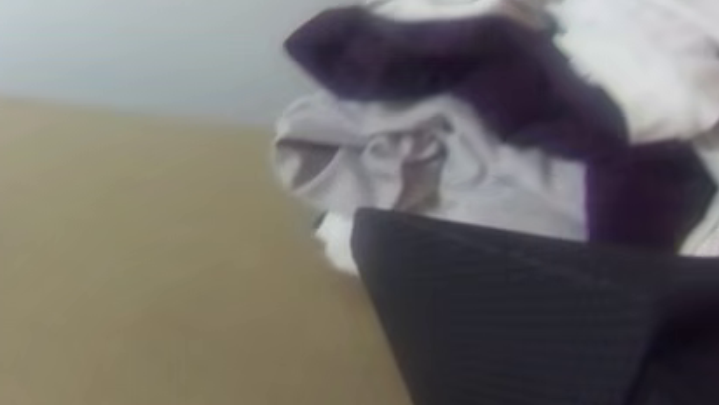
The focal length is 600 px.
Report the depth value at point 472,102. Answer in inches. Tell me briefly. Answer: 11.1 in.
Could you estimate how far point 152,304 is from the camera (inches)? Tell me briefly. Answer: Estimated at 12.6 in.
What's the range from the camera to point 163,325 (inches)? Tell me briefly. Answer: Around 12.1 in.
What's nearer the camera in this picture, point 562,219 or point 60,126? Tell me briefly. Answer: Point 562,219, by the look of it.
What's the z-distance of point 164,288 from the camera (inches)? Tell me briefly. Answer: Somewhere near 13.2 in.
